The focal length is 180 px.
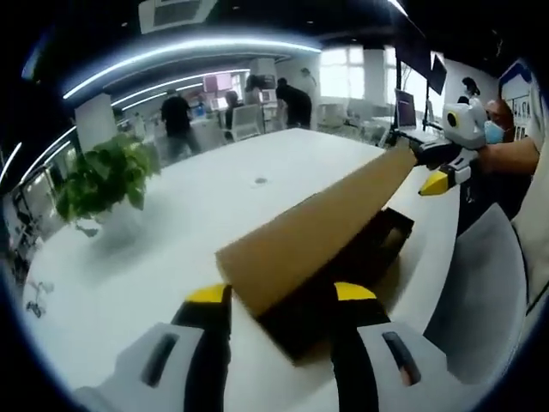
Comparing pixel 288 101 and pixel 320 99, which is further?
pixel 320 99

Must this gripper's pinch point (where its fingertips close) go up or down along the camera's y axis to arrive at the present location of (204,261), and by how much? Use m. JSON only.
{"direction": "down", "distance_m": 0.066}

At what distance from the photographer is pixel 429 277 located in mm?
245

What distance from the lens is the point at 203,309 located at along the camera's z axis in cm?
7.3

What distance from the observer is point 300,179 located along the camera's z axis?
0.59 m

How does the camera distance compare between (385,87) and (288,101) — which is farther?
(385,87)

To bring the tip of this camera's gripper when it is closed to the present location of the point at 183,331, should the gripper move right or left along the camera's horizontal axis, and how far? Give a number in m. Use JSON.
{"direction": "left", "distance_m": 0.038}

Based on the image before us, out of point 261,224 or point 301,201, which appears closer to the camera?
point 261,224

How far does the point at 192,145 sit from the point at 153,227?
2.53 meters

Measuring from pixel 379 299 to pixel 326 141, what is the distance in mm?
898

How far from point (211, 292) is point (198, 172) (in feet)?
2.47

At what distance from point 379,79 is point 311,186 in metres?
4.87

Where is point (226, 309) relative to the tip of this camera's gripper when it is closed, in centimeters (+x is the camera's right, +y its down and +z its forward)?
(-2.5, 0.3, -4.5)

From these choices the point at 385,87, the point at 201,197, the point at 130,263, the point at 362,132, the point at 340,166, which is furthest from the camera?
the point at 385,87

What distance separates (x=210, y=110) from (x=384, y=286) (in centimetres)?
368.2

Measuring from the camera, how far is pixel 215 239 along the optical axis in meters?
0.39

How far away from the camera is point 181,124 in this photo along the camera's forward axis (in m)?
2.23

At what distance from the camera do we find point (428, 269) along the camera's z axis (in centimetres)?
26.1

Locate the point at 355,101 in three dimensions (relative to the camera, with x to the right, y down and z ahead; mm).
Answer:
(2052, -2840, 4116)

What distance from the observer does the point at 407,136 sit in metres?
0.75

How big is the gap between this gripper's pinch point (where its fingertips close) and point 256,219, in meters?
0.33

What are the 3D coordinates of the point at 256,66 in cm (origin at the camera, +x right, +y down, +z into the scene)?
(-83.2, -459.8, 471.5)

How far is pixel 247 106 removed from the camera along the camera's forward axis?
2.37m

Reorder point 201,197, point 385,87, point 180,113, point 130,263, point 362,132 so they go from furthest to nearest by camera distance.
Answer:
point 385,87 → point 362,132 → point 180,113 → point 201,197 → point 130,263

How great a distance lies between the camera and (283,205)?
1.586ft

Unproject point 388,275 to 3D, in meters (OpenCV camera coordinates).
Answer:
(0.198, 0.130, 0.276)

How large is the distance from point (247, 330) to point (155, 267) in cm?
25.6
